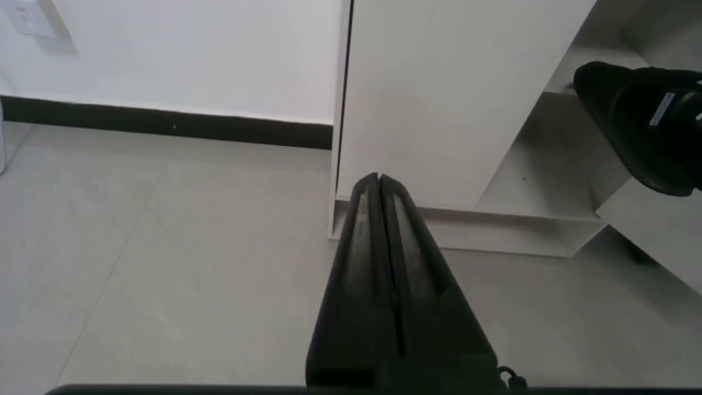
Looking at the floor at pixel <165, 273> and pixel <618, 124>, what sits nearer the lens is pixel <618, 124>.
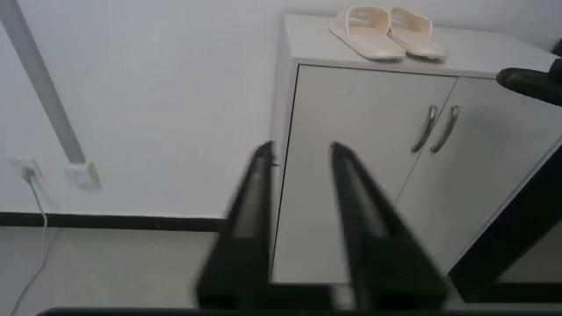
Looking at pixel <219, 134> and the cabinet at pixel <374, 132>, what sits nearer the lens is the cabinet at pixel <374, 132>.
